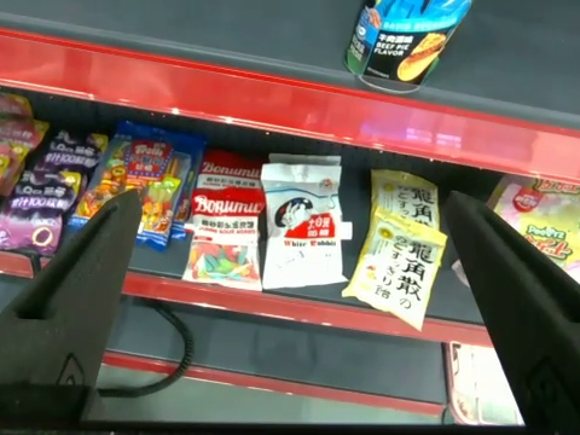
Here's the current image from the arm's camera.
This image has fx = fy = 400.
what is distance of the surface at (178, 45) to the camera
Answer in centimeters. Round it.
Answer: About 28 cm.
Given the surface at (416, 277) and the surface at (155, 348), return the one closer to the camera.
Answer: The surface at (416, 277).
Estimate depth: the surface at (41, 33). Answer in centimeters. Round it.
Answer: About 27 cm.
In this picture, how far from the camera is the surface at (243, 370) (centimeters)? Round it.
Answer: About 93 cm.
Which of the surface at (286, 204) and the surface at (574, 126) is at the front, depth-wise?
Answer: The surface at (574, 126).
